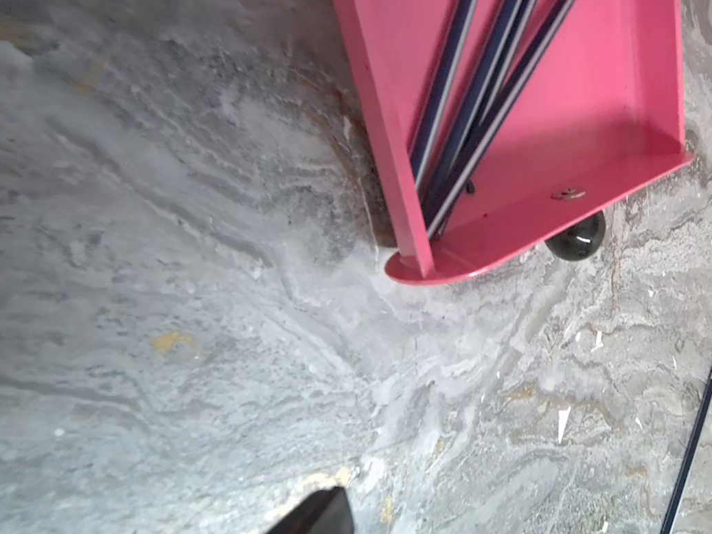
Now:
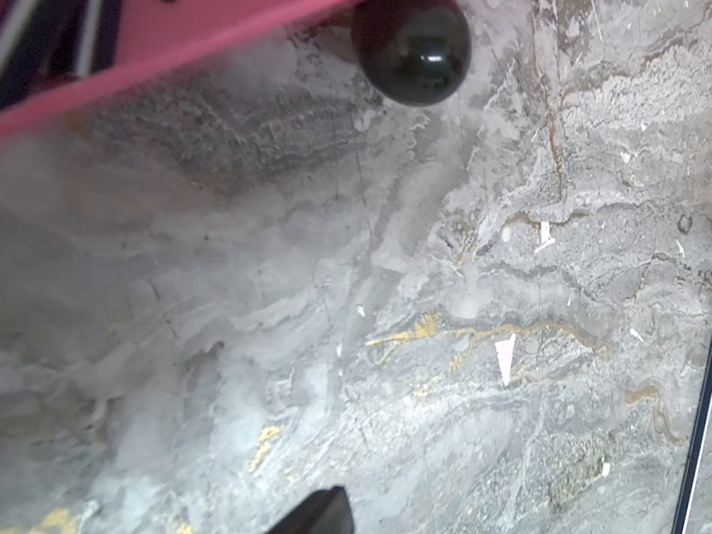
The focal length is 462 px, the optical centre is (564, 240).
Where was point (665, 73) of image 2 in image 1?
[681, 239]
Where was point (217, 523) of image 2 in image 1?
[403, 500]
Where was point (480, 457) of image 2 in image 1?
[536, 494]
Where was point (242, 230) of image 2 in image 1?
[459, 315]
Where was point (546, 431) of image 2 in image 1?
[575, 485]
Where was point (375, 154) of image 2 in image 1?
[525, 278]
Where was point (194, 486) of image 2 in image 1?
[399, 471]
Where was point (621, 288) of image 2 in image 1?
[635, 385]
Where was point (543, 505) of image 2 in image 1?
out of view
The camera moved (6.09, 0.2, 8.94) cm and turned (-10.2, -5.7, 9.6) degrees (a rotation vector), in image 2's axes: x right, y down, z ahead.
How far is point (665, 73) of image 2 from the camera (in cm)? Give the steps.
Match in image 1: (681, 239)
Lens distortion: small, but non-square pixels can throw off triangulation
Estimated depth ≈ 23.4 cm
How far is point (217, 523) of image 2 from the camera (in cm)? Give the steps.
Match in image 1: (403, 500)
Lens distortion: small, but non-square pixels can throw off triangulation
Estimated depth ≈ 12.4 cm
